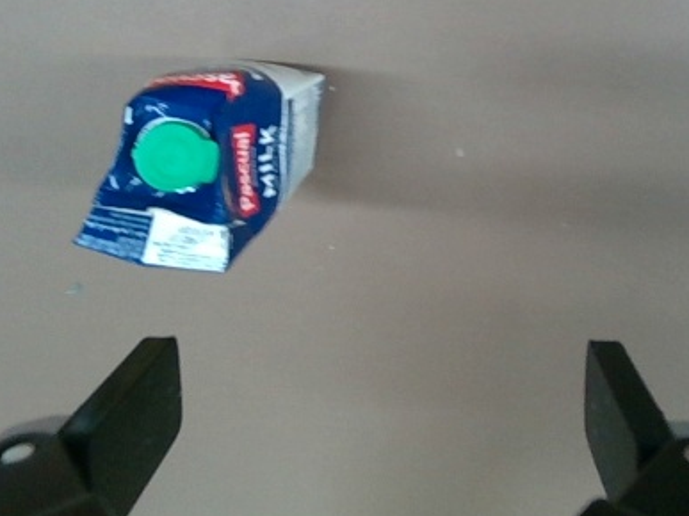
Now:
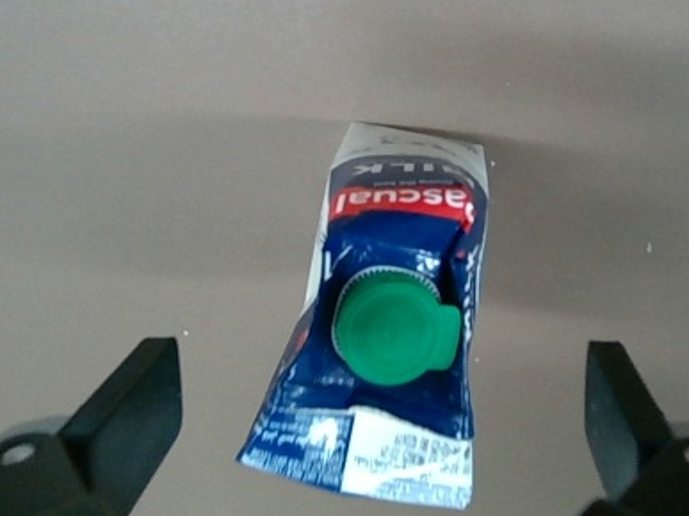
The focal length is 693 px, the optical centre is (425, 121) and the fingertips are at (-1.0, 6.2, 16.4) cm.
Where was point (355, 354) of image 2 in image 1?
[148, 172]
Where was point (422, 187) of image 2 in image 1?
[212, 75]
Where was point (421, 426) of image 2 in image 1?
[193, 219]
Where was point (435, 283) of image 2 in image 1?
[205, 129]
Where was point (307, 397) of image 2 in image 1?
[118, 201]
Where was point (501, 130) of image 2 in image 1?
[337, 62]
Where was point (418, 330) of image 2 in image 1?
[189, 156]
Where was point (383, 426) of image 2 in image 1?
[171, 222]
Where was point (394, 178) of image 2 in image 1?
[195, 71]
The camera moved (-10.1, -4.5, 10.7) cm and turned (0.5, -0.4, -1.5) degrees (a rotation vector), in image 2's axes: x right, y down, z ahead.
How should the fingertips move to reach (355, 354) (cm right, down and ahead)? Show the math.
Same point in image 1: (148, 172)
Lens distortion: small
Corrected for the turn = (148, 172) rotated by (-0.5, 0.4, 1.5) degrees = (152, 171)
Shift in x = 152 - 355 = -203 px
Pixels from centre = 152 - 425 = -273 px
Depth = (focal length · move right - pixels from centre · move ahead) / shift = (693 · (-10.1) - (-273) · 10.7) / (-203) = (-6999.3 - (-2921.1)) / (-203) = -4078.2 / (-203) = 20.1 cm
Right of the camera = (x - centre x) · depth / focal length = (355 - 425) · 20.1 / 693 = -2.0 cm
Down from the camera = (y - centre y) · depth / focal length = (354 - 121) · 20.1 / 693 = 6.8 cm
Offset = (right, down, depth) - fingertips = (-2.0, 6.8, 20.1) - (-1.0, 6.2, 16.4) = (-1.0, 0.6, 3.7) cm
If I closed now, would that point be between the fingertips? no
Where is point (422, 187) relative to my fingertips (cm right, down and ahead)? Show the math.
Same point in image 1: (212, 75)
Lens distortion: small
Corrected for the turn = (212, 75) rotated by (-0.5, 0.4, 1.5) degrees = (219, 76)
Shift in x = 219 - 422 = -203 px
Pixels from centre = 219 - 425 = -206 px
Depth = (focal length · move right - pixels from centre · move ahead) / shift = (693 · (-10.1) - (-206) · 10.7) / (-203) = (-6999.3 - (-2204.2)) / (-203) = -4795.1 / (-203) = 23.6 cm
Right of the camera = (x - centre x) · depth / focal length = (422 - 425) · 23.6 / 693 = -0.1 cm
Down from the camera = (y - centre y) · depth / focal length = (187 - 121) · 23.6 / 693 = 2.2 cm
Offset = (right, down, depth) - fingertips = (-0.1, 2.2, 23.6) - (-1.0, 6.2, 16.4) = (0.9, -4.0, 7.2) cm
If I closed now, would that point be between the fingertips? no
